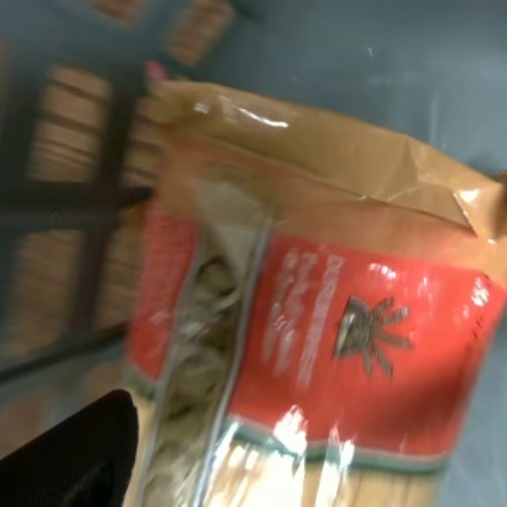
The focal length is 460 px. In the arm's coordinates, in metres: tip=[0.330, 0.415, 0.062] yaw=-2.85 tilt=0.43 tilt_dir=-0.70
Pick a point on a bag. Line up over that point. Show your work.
Bag: pixel (334, 241)
Spot straight below the gripper: (315, 414)
Gap right in the image ~ 0.004 m
Gap up in the image ~ 0.036 m
Image right, in the arm's axes = (cos(yaw), sin(yaw)) = (cos(-2.85), sin(-2.85)) = (-0.958, -0.287)
Image up, in the arm's axes = (-sin(yaw), cos(yaw)) = (0.287, -0.958)
Move = gap right * image right + gap up * image up = 0.004 * (-0.958, -0.287) + 0.036 * (0.287, -0.958) = (0.006, -0.036) m
Goal = tip + move = (0.330, 0.415) + (0.006, -0.036) = (0.336, 0.379) m
Distance to move = sqrt(0.006**2 + (-0.036)**2) = 0.036 m
Lined up to begin with (within 0.02 m)? 0.036 >= 0.02, so no
